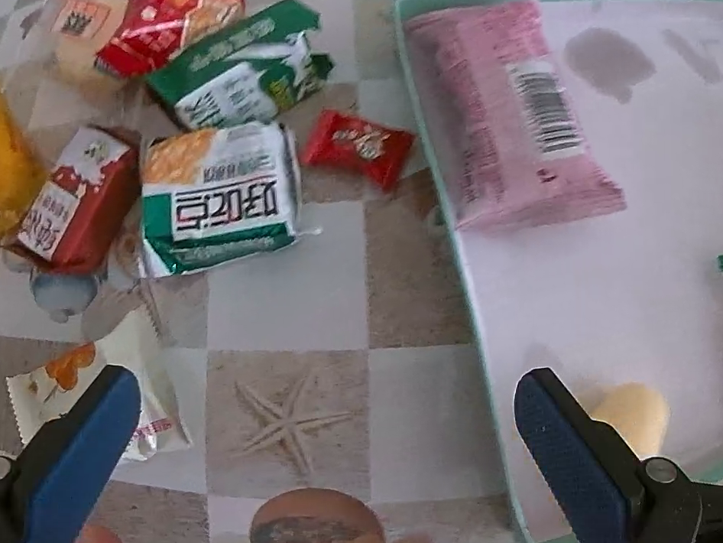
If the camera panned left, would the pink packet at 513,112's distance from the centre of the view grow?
yes
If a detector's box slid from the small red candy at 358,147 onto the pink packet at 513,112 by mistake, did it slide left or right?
right
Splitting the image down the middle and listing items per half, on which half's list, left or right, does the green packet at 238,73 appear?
left
